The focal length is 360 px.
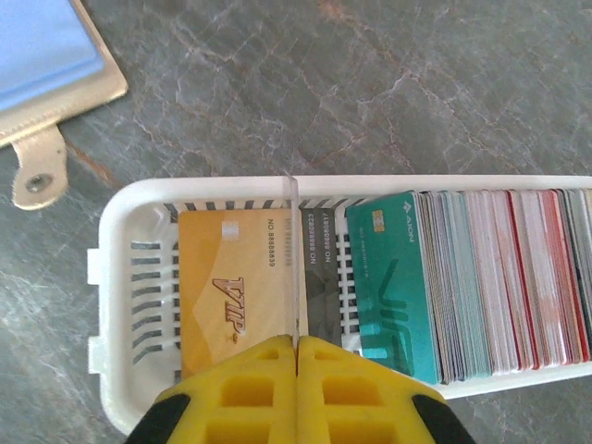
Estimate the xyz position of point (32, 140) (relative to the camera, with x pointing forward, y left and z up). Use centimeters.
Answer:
(18.1, 13.5, 4.0)

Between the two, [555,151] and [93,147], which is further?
[555,151]

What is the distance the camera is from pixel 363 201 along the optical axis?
19.2 centimetres

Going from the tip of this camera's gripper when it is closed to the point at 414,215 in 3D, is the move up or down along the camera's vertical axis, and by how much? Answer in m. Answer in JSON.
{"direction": "up", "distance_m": 0.037}

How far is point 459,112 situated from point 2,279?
276 mm

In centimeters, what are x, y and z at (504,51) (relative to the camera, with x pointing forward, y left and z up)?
(25.2, -14.4, 11.8)

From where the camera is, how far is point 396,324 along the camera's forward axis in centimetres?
17.6

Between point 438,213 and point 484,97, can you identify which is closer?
point 438,213

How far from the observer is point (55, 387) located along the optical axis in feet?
0.565

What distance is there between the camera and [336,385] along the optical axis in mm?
71

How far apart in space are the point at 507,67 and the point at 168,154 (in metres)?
0.235

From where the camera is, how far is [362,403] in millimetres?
73

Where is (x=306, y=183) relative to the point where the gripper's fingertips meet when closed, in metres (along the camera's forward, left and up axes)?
(0.074, -0.003, 0.051)

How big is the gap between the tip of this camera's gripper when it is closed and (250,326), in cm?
9.7

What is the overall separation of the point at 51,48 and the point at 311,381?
0.684ft

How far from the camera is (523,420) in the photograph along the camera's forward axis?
22.4 centimetres

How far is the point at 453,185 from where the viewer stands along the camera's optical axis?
0.182m

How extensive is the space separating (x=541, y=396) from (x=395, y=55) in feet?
0.780

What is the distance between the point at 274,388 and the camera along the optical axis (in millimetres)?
68

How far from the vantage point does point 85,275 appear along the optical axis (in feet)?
0.592

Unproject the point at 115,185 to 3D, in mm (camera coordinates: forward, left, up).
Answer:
(188, 97, 18)

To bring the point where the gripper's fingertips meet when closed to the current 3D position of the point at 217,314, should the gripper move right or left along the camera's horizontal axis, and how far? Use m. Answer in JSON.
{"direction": "left", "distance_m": 0.042}

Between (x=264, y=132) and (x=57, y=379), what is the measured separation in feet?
0.536

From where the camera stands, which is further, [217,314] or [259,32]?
[259,32]

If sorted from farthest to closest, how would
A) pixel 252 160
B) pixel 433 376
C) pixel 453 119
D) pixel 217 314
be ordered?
pixel 453 119, pixel 252 160, pixel 217 314, pixel 433 376

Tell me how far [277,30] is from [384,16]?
73mm

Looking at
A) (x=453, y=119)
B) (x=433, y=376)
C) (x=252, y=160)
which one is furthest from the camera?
(x=453, y=119)
